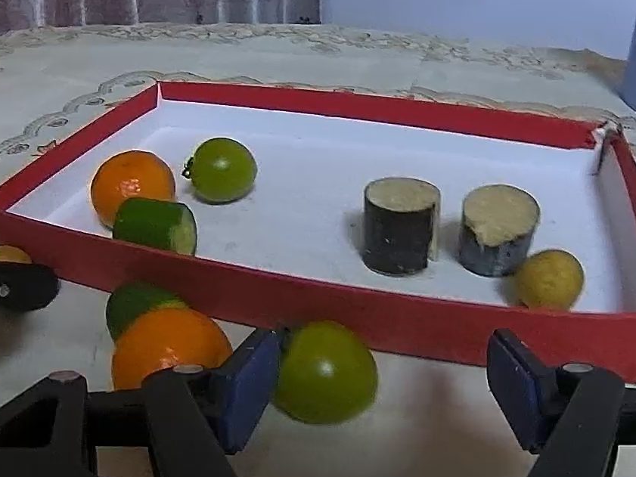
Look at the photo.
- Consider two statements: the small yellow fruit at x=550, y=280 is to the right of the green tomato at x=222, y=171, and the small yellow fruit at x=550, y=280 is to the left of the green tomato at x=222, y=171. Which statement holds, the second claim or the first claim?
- The first claim.
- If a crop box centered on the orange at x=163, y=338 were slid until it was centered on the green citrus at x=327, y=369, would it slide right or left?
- Right.
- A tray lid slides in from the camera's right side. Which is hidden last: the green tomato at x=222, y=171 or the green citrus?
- The green tomato.
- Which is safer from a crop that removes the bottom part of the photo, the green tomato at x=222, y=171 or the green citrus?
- The green tomato.
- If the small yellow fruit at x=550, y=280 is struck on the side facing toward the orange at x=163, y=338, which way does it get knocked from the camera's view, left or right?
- Right.
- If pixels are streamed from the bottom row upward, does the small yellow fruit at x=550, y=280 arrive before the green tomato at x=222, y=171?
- Yes.
